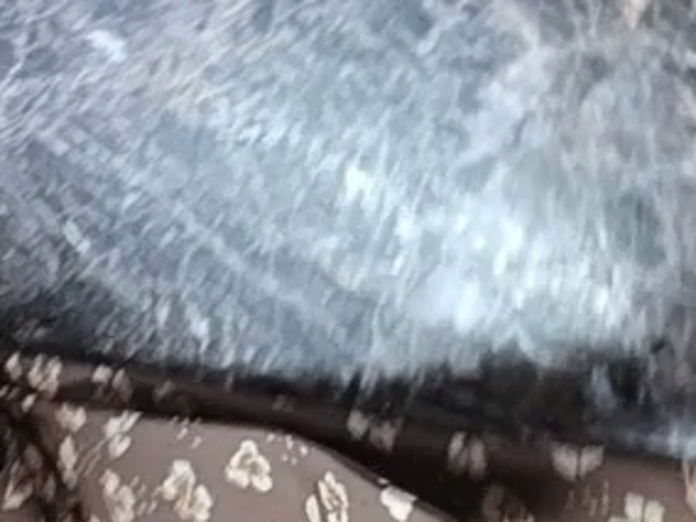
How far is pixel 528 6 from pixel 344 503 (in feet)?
0.268

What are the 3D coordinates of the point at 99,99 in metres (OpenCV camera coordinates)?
(-0.043, -0.027, 0.137)

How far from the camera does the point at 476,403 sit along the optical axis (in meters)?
0.121

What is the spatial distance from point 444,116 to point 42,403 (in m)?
0.116

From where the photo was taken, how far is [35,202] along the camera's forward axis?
158 mm

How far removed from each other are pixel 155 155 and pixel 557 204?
67mm

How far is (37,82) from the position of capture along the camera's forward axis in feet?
0.472

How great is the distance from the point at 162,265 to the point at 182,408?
0.027 m

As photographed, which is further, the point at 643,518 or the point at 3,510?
the point at 3,510

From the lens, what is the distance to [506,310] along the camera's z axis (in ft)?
0.367

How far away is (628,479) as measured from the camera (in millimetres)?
110

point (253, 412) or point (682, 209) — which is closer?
point (682, 209)

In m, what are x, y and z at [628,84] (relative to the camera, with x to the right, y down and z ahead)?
(0.032, -0.020, 0.091)

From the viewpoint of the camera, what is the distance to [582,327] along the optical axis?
0.107 m

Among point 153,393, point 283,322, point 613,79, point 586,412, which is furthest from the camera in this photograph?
point 153,393

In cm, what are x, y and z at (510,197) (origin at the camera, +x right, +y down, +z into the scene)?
(2.1, -0.8, 10.5)

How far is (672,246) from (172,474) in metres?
0.102

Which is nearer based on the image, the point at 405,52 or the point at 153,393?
the point at 405,52

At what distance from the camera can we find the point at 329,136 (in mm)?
115

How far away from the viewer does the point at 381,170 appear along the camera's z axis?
11.3 cm

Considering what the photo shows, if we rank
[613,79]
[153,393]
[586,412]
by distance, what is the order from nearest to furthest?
1. [613,79]
2. [586,412]
3. [153,393]

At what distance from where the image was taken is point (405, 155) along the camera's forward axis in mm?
110

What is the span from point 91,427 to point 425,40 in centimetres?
10.7
